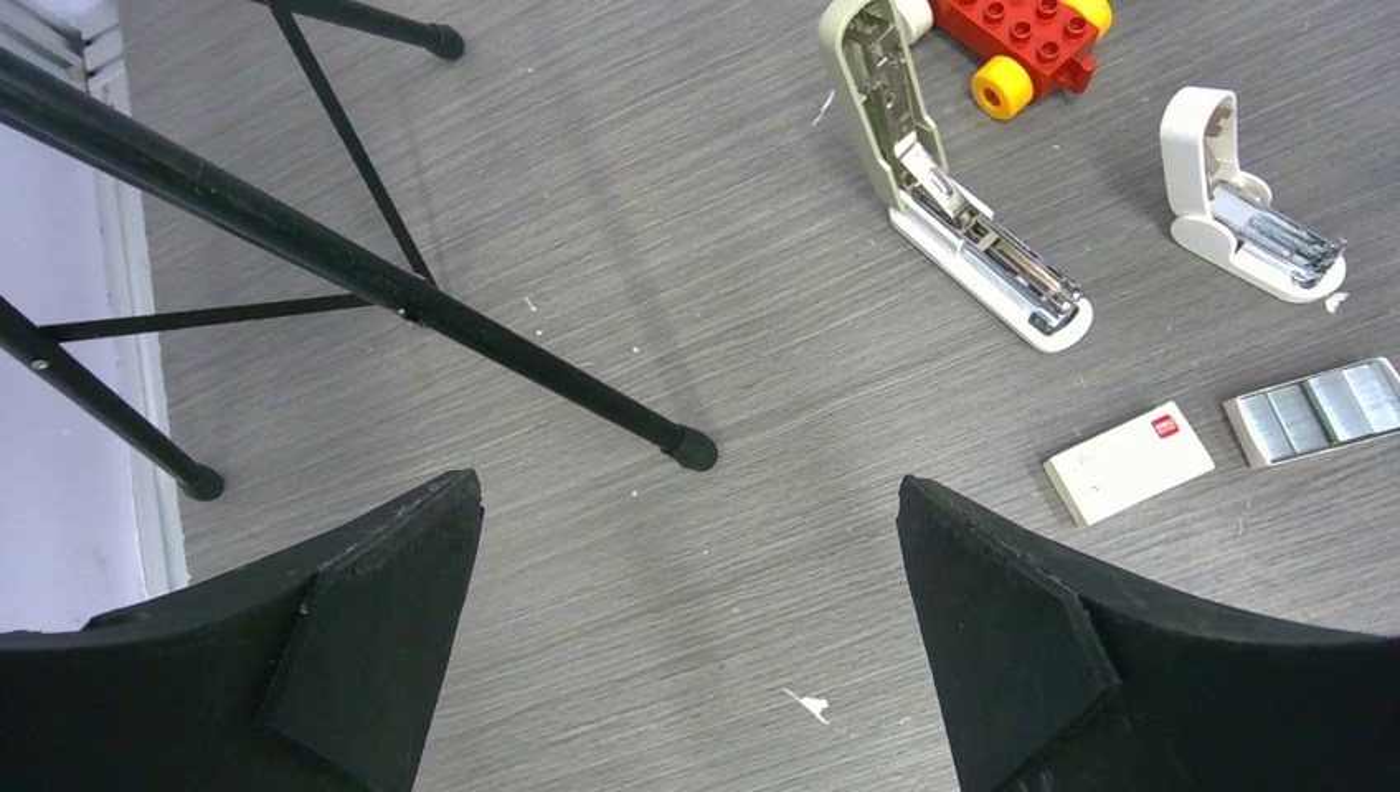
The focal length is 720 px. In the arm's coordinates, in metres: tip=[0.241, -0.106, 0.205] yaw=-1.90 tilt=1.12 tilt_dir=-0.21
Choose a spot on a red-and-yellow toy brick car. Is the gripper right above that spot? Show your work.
Red-and-yellow toy brick car: pixel (1032, 40)
Where the gripper would land: (786, 533)
Error right in the image ≈ 0.123 m
Error up in the image ≈ 0.216 m
Image right, in the arm's axes = (cos(yaw), sin(yaw)) = (cos(-1.90), sin(-1.90)) = (-0.323, -0.946)
Image up, in the arm's axes = (-sin(yaw), cos(yaw)) = (0.946, -0.323)
Move = error right * image right + error up * image up = 0.123 * (-0.323, -0.946) + 0.216 * (0.946, -0.323) = (0.165, -0.186) m
Target = tip + move = (0.241, -0.106) + (0.165, -0.186) = (0.406, -0.292) m
Distance to move = sqrt(0.165^2 + (-0.186)^2) = 0.249 m
Lined up (within 0.02 m)? 0.249 >= 0.02, so no
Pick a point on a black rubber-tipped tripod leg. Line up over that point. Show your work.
Black rubber-tipped tripod leg: pixel (547, 372)
Where the gripper would land: (786, 533)
Error right in the image ≈ -0.077 m
Error up in the image ≈ 0.056 m
Image right, in the arm's axes = (cos(yaw), sin(yaw)) = (cos(-1.90), sin(-1.90)) = (-0.323, -0.946)
Image up, in the arm's axes = (-sin(yaw), cos(yaw)) = (0.946, -0.323)
Move = error right * image right + error up * image up = -0.077 * (-0.323, -0.946) + 0.056 * (0.946, -0.323) = (0.078, 0.055) m
Target = tip + move = (0.241, -0.106) + (0.078, 0.055) = (0.319, -0.051) m
Distance to move = sqrt(0.078^2 + 0.055^2) = 0.095 m
Lined up already (within 0.02 m)? 0.095 >= 0.02, so no
